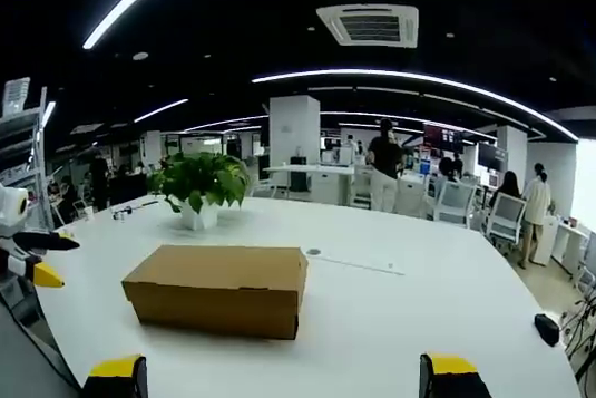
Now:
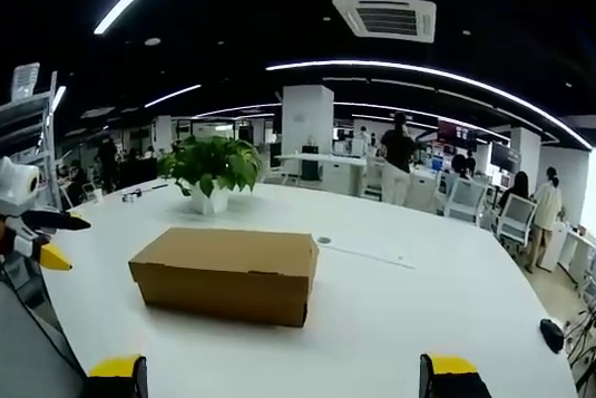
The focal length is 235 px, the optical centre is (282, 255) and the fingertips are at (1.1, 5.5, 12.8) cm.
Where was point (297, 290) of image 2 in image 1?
[287, 304]
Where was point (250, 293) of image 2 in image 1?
[241, 309]
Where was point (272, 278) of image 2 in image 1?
[262, 293]
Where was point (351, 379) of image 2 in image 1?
[345, 387]
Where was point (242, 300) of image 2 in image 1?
[234, 315]
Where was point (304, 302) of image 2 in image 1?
[295, 315]
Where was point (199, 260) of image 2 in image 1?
[191, 277]
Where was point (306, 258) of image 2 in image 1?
[296, 271]
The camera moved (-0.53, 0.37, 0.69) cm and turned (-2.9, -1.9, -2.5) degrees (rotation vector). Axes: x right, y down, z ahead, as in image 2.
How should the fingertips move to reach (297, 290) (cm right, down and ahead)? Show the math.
Same point in image 1: (287, 304)
Lens distortion: small
With the camera's turn undone = (287, 304) rotated by (2.9, 1.9, 2.5) degrees = (293, 292)
Disparity in x = 293 − 297 = -4 px, too small to triangulate
Depth ≈ 31.5 cm
Right of the camera = (x − centre x) × depth ÷ focal length = (297 − 282) × 31.5 ÷ 235 = 2.0 cm
Down from the camera = (y − centre y) × depth ÷ focal length = (290 − 255) × 31.5 ÷ 235 = 4.7 cm
From the fingertips = (right, down, depth) − fingertips = (2.0, 4.7, 31.5) − (1.1, 5.5, 12.8) = (0.9, -0.8, 18.7) cm
Is that point where the fingertips would close? no
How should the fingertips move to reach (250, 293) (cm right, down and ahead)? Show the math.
Same point in image 1: (241, 309)
Lens distortion: small
With the camera's turn undone = (241, 309) rotated by (2.9, 1.9, 2.5) degrees = (247, 295)
Disparity in x = 247 − 250 = -3 px, too small to triangulate
Depth ≈ 32.9 cm
Right of the camera = (x − centre x) × depth ÷ focal length = (250 − 282) × 32.9 ÷ 235 = -4.5 cm
Down from the camera = (y − centre y) × depth ÷ focal length = (293 − 255) × 32.9 ÷ 235 = 5.3 cm
From the fingertips = (right, down, depth) − fingertips = (-4.5, 5.3, 32.9) − (1.1, 5.5, 12.8) = (-5.6, -0.2, 20.1) cm
Is that point where the fingertips would close? no
